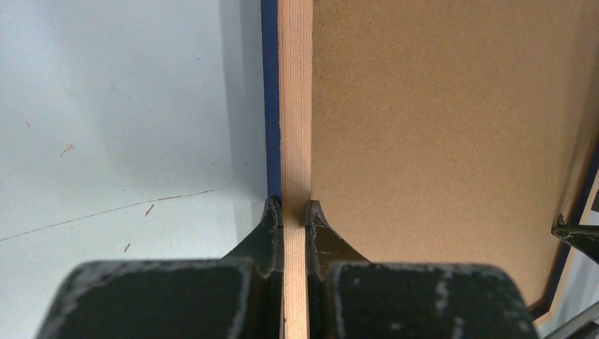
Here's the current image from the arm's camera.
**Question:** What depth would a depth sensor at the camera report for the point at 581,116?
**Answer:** 26.9 cm

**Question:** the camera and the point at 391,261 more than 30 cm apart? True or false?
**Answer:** false

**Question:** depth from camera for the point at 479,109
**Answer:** 20.4 cm

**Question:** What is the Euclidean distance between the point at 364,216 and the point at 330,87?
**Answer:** 8.1 cm

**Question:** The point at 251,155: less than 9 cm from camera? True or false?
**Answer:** false

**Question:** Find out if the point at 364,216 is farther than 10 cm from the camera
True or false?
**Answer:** true

